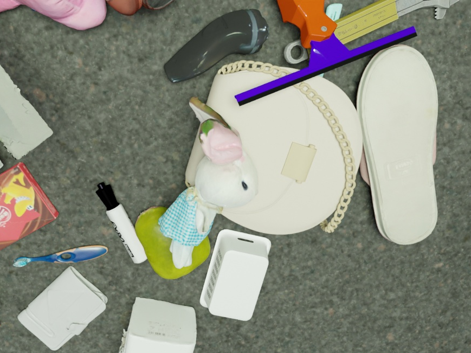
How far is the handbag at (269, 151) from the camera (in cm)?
65.6
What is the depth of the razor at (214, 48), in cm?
63.2
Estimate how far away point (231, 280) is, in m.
0.70
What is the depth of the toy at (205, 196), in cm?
58.5
